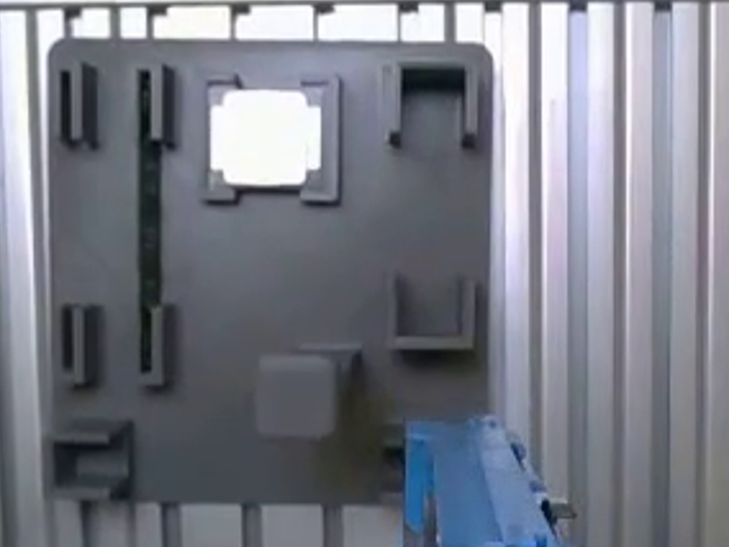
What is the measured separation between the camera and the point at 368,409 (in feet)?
1.565

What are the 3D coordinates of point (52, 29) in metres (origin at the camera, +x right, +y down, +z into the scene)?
(-0.147, -0.114, 0.494)

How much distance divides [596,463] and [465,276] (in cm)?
11.0

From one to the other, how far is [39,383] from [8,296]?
0.144 feet

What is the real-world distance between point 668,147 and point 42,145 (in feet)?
0.974

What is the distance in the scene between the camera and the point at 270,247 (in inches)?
18.84

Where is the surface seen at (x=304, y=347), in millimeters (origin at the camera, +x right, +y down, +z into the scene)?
(-28, 35, 477)

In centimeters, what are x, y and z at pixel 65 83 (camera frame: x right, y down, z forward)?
(-13.5, -8.5, 47.2)

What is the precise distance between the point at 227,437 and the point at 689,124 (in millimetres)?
265

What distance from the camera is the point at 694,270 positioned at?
0.482 metres

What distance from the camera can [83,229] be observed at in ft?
1.576

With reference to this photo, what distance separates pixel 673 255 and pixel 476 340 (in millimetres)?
103

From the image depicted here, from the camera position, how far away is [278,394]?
1.126 ft

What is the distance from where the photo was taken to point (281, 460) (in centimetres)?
47.9

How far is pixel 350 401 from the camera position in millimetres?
477

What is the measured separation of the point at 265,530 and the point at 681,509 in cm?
20.0

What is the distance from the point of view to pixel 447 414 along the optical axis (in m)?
0.475

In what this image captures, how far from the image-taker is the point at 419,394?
47.6 cm
